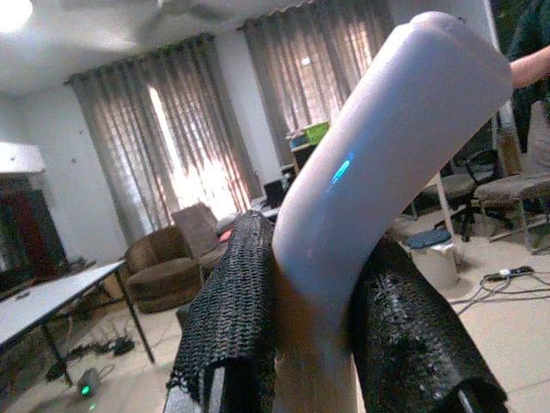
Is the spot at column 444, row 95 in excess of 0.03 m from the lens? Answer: yes
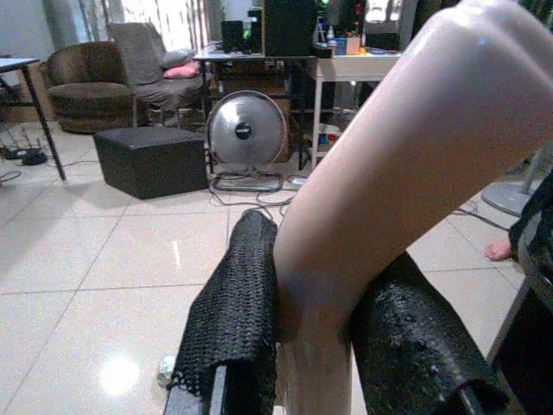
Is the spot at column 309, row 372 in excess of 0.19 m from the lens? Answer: no
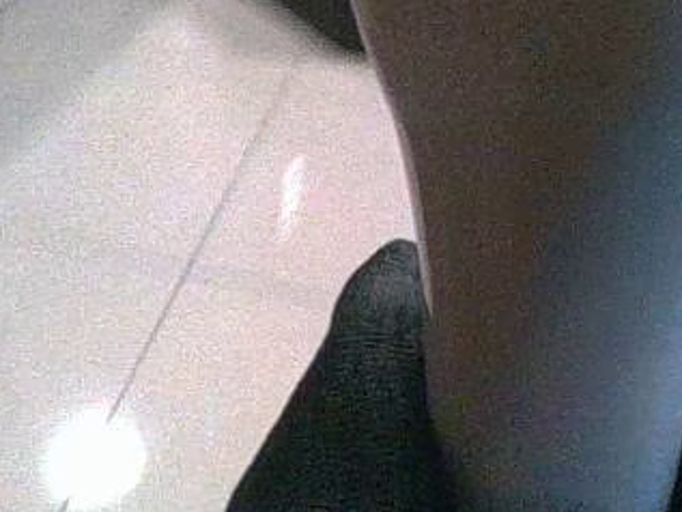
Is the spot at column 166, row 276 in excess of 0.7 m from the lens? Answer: yes
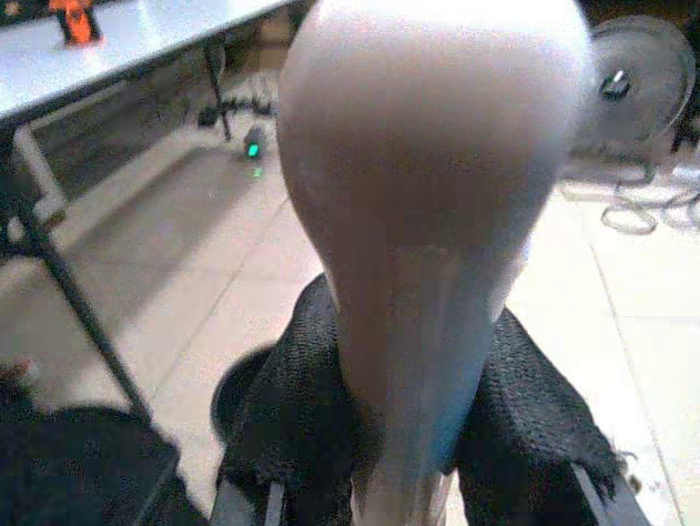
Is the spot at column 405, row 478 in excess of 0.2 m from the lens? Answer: no
